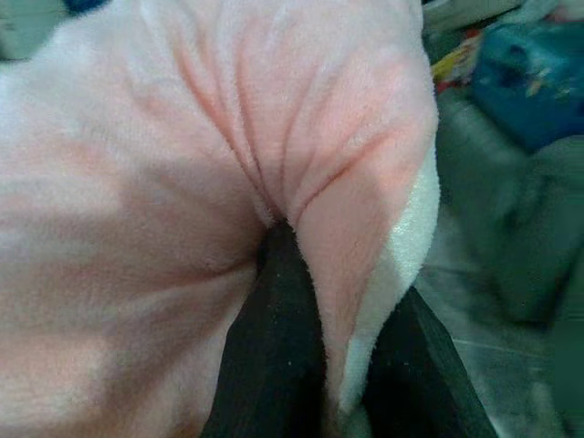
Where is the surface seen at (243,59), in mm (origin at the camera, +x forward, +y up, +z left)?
(85, 36, 11)

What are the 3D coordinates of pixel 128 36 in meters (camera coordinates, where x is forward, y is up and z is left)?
(0.093, 0.045, 0.041)

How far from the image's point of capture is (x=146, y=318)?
0.233ft

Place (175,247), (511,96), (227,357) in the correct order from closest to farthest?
(227,357), (175,247), (511,96)

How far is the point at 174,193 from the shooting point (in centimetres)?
8.3

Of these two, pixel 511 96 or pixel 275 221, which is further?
pixel 511 96

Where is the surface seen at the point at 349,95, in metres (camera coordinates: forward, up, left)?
(0.074, 0.024, -0.011)

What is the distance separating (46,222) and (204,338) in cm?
3.9

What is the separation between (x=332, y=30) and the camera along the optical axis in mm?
80

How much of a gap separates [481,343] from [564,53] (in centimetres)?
75.8

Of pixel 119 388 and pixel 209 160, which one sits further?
pixel 209 160

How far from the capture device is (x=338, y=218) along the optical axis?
6.5 centimetres

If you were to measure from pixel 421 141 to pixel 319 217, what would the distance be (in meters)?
0.024

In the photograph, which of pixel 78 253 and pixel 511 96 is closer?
pixel 78 253

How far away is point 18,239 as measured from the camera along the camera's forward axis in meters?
0.071

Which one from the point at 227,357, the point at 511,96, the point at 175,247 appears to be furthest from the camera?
the point at 511,96

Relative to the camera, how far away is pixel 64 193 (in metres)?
0.076

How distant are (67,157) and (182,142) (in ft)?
0.080

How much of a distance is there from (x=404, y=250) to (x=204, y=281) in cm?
4.5

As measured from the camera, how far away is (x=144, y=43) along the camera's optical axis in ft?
0.298

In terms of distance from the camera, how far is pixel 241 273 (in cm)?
9.0

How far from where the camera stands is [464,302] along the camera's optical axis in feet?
3.684

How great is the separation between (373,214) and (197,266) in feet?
0.138
